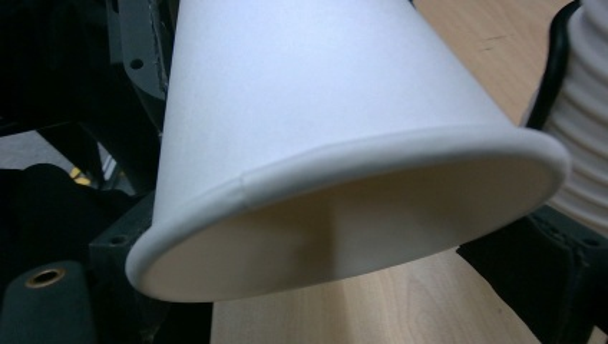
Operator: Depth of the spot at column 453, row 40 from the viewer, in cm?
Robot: 36.8cm
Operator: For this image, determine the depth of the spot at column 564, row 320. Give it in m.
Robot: 0.063m
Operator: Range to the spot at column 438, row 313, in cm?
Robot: 18.0cm
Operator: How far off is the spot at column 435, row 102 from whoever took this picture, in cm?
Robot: 4.9cm
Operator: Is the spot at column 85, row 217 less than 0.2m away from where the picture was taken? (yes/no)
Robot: no
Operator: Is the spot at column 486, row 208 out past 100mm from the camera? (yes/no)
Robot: no
